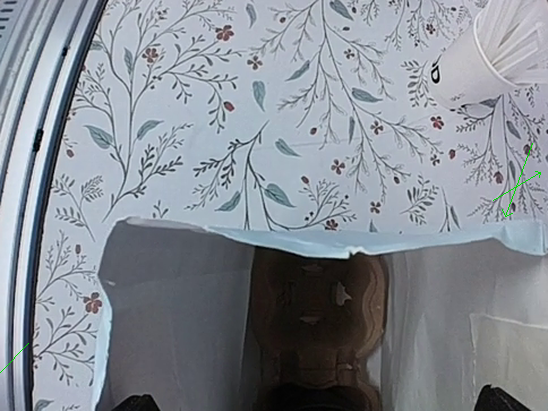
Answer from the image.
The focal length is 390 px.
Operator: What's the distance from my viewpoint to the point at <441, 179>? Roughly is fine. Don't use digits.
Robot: thirty-nine centimetres
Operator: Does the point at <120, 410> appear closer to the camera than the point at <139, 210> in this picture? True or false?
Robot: true
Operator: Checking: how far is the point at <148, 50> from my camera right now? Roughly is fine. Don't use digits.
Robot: thirty-five centimetres
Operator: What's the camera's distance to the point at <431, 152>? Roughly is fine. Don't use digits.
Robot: thirty-nine centimetres
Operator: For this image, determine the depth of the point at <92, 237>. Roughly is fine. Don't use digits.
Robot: thirty-two centimetres
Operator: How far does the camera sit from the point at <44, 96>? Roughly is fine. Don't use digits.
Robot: thirty-two centimetres
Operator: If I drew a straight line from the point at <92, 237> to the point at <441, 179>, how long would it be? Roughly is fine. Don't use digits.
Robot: thirty-five centimetres
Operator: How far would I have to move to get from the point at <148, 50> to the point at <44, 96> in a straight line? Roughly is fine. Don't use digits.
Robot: eleven centimetres
